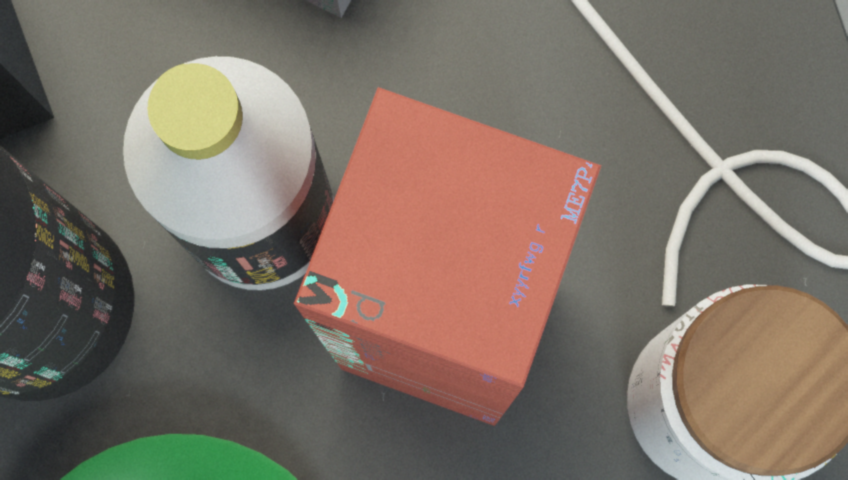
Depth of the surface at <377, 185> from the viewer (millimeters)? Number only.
416
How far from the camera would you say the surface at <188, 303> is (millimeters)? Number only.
620
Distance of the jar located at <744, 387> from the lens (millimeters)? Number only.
493
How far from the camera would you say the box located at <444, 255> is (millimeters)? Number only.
412
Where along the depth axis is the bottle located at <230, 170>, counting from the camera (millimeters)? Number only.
479
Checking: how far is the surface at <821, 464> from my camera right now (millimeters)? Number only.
506
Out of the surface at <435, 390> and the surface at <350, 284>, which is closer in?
surface at <350, 284>
